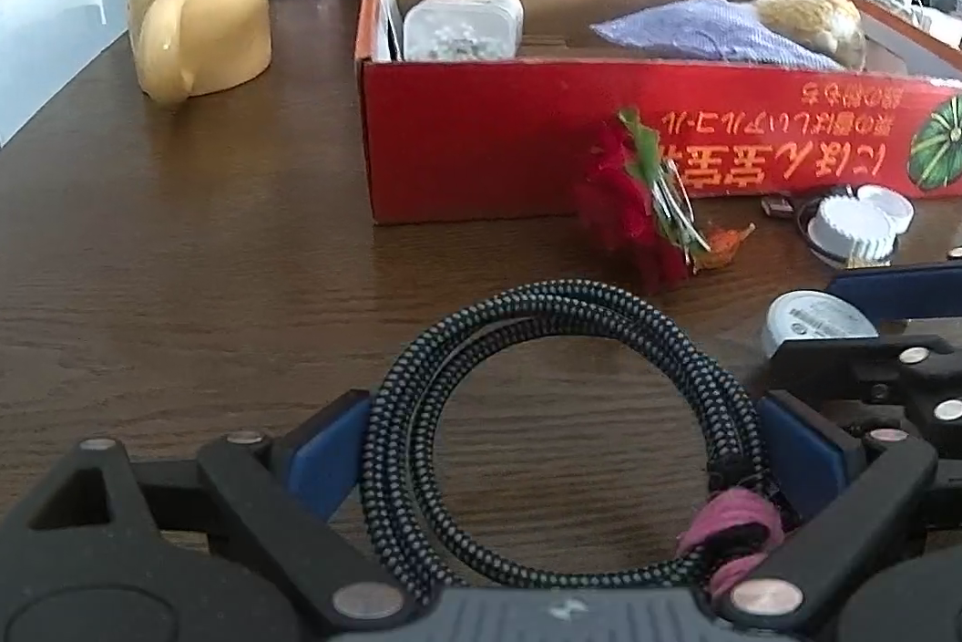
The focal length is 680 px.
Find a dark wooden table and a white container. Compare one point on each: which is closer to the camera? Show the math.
Dark wooden table: pixel (165, 246), depth ≈ 24.9 cm
White container: pixel (461, 27), depth ≈ 37.1 cm
Depths: 24.9 < 37.1
Closer: dark wooden table
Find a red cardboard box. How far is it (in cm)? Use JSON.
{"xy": [684, 137], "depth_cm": 27.7}
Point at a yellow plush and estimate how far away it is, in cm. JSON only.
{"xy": [816, 18], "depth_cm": 38.8}
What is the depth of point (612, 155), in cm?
23.8
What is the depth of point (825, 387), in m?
0.186
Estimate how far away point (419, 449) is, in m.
0.134
